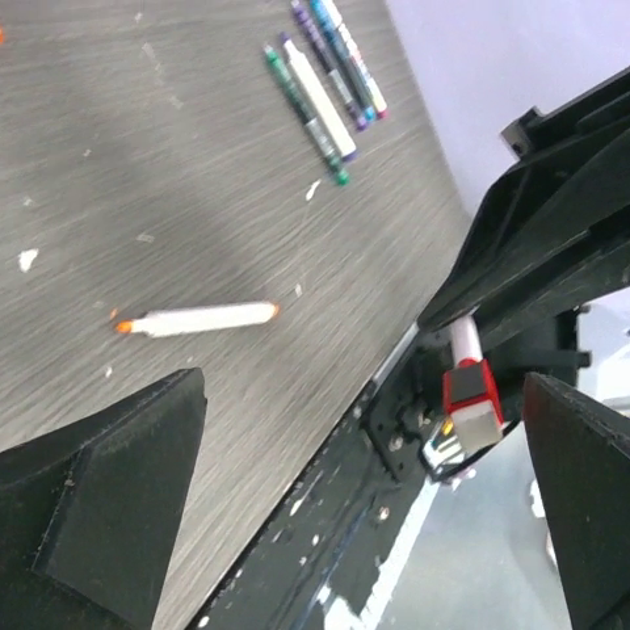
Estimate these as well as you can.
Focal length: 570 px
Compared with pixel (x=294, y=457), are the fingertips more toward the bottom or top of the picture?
top
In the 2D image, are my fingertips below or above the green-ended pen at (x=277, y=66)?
below
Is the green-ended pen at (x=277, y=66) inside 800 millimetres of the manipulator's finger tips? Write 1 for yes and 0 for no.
1
